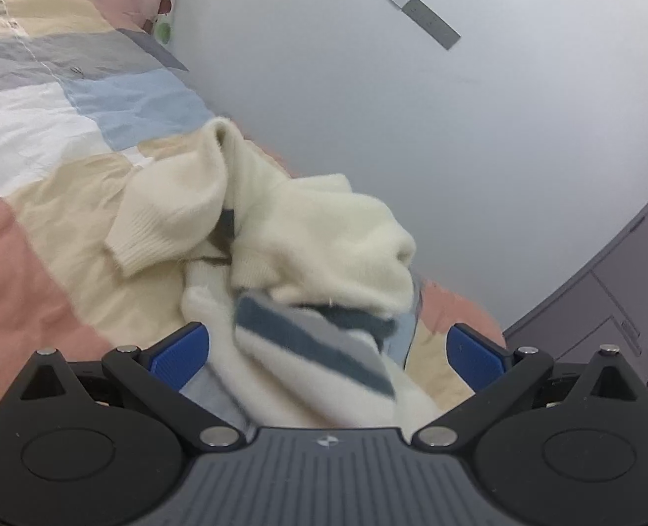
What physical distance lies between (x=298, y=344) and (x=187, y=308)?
9.9cm

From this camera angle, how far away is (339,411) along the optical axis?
29.0 centimetres

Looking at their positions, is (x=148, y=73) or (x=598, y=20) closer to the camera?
(x=148, y=73)

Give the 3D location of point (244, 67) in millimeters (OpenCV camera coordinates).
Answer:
(-343, -836, 1420)

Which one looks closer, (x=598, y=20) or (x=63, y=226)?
(x=63, y=226)

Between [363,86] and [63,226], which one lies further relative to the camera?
[363,86]

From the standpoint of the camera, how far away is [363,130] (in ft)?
4.720

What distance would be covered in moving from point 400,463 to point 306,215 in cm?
33.3

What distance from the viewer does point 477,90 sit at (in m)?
1.253

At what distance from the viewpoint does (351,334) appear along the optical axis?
345mm

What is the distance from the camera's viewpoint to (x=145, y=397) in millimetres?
73

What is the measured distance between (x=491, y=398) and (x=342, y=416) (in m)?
0.238

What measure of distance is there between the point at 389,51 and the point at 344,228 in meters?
1.200

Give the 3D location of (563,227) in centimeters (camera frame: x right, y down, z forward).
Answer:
(105.2, -14.6, 139.5)

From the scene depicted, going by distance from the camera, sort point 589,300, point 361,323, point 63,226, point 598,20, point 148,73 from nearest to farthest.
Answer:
point 63,226 → point 361,323 → point 148,73 → point 598,20 → point 589,300

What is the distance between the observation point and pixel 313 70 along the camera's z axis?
136.9 cm

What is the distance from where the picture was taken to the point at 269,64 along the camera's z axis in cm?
139.4

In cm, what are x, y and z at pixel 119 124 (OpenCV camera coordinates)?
(-26.5, -17.5, 40.4)

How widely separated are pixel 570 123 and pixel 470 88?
0.457m

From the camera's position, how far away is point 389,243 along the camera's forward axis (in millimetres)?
396

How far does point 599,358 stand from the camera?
0.081 m

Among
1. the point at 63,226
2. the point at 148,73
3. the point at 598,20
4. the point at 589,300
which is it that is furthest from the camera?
the point at 589,300

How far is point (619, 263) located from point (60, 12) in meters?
2.066
